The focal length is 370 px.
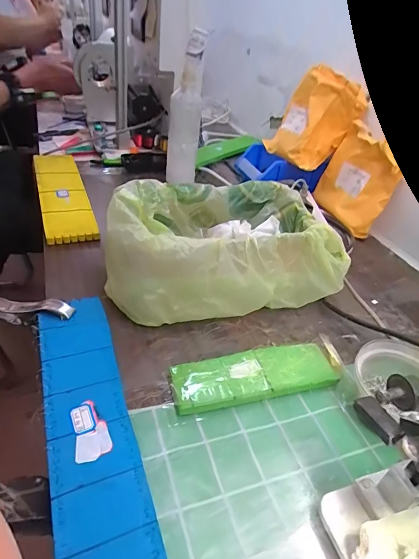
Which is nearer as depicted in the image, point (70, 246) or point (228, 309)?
point (228, 309)

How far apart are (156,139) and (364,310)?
599 millimetres

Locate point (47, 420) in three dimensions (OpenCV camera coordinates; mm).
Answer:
(-136, 119, 315)

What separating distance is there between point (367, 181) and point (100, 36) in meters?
0.97

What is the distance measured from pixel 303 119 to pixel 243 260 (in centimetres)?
43.8

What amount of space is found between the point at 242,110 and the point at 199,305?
922mm

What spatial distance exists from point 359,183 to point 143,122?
1.664 feet

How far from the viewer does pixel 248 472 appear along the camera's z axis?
0.32 m

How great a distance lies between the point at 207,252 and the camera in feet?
1.38

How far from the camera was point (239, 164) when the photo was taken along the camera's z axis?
0.84 metres

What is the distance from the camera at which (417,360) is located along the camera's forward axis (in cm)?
39.4

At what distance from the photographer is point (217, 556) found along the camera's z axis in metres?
0.27

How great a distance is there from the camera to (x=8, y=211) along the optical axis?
32.23 inches

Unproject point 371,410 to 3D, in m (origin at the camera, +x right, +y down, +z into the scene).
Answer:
(0.118, 0.096, 0.274)

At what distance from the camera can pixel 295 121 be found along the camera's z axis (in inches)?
29.54

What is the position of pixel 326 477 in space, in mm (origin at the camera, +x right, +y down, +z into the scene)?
(103, 174, 330)

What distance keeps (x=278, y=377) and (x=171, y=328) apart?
139mm

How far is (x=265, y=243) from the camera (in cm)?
45.4

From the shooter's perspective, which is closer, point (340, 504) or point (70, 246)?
point (340, 504)

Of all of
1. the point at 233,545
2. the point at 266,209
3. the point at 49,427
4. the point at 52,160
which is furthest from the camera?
the point at 52,160

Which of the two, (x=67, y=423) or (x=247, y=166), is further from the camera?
(x=247, y=166)

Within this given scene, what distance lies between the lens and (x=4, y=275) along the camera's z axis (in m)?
0.97

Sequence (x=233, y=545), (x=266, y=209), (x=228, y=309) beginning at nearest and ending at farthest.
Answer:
(x=233, y=545)
(x=228, y=309)
(x=266, y=209)
